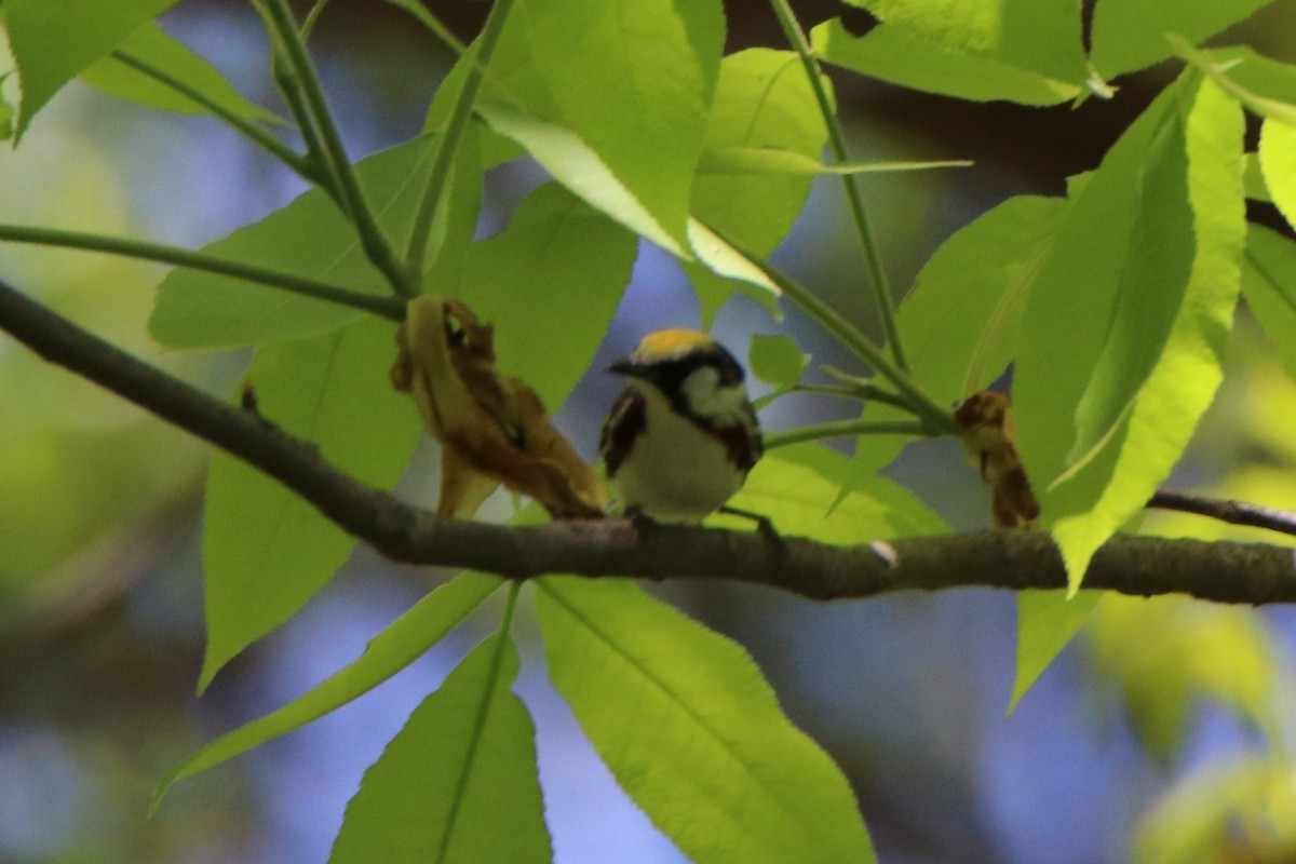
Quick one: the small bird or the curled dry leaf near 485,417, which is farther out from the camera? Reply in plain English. Farther: the small bird
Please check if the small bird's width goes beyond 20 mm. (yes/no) yes
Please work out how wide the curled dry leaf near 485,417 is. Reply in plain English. Just about 23 mm.
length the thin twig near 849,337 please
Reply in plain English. That's around 70 mm.
